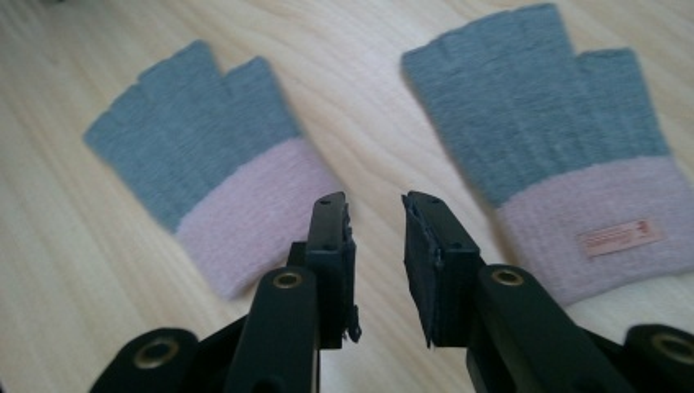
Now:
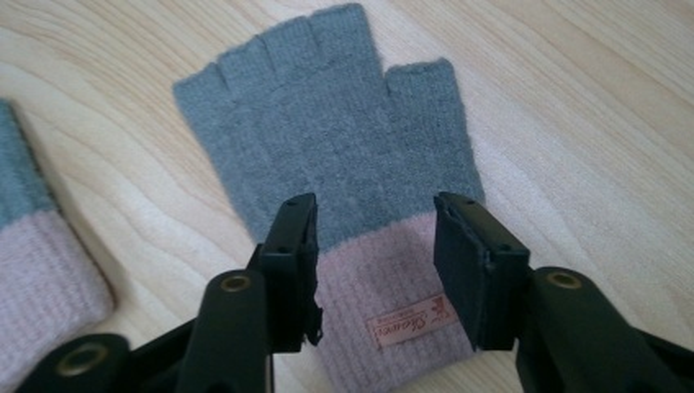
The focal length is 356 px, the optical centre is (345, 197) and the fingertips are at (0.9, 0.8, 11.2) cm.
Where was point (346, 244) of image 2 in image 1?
[555, 178]
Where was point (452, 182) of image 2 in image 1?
[642, 140]
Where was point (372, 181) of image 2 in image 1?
[574, 134]
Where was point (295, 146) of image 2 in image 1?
[507, 104]
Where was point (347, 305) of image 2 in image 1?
[560, 222]
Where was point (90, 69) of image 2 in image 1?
[327, 41]
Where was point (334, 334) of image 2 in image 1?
[548, 244]
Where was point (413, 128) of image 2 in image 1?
[606, 97]
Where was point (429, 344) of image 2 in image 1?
[636, 256]
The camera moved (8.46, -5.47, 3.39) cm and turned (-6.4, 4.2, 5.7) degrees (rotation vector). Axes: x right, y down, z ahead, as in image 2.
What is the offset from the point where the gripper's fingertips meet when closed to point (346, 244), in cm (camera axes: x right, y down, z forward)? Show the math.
In image 1: (555, 178)
Lens distortion: small
With the camera's turn undone = (555, 178) rotated by (6.4, -4.2, -5.7) degrees = (519, 120)
Shift in x = 519 − 346 = 173 px
Pixels from centre = 519 − 345 = 174 px
Depth = (focal length × move right − pixels from centre × move ahead) ÷ shift = (356 × 8.46 − 174 × 3.39) ÷ 173 = (3011.76 − 589.86) ÷ 173 = 2421.9 ÷ 173 = 14.0 cm
Right of the camera = (x − centre x) × depth ÷ focal length = (346 − 345) × 14.0 ÷ 356 = 0.0 cm
Down from the camera = (y − centre y) × depth ÷ focal length = (244 − 197) × 14.0 ÷ 356 = 1.8 cm
Offset = (right, down, depth) − fingertips = (0.0, 1.8, 14.0) − (0.9, 0.8, 11.2) = (-0.9, 1.0, 2.8) cm
Would closing now pinch that exact spot? no
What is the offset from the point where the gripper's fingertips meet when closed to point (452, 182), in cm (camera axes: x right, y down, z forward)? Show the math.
In image 1: (642, 140)
Lens distortion: small
With the camera's turn undone = (642, 140) rotated by (6.4, -4.2, -5.7) degrees = (599, 75)
Shift in x = 599 − 452 = 147 px
Pixels from centre = 599 − 345 = 254 px
Depth = (focal length × move right − pixels from centre × move ahead) ÷ shift = (356 × 8.46 − 254 × 3.39) ÷ 147 = (3011.76 − 861.06) ÷ 147 = 2150.7 ÷ 147 = 14.6 cm
Right of the camera = (x − centre x) × depth ÷ focal length = (452 − 345) × 14.6 ÷ 356 = 4.4 cm
Down from the camera = (y − centre y) × depth ÷ focal length = (182 − 197) × 14.6 ÷ 356 = -0.6 cm
Offset = (right, down, depth) − fingertips = (4.4, -0.6, 14.6) − (0.9, 0.8, 11.2) = (3.5, -1.4, 3.4) cm
Would closing now pinch that exact spot? no
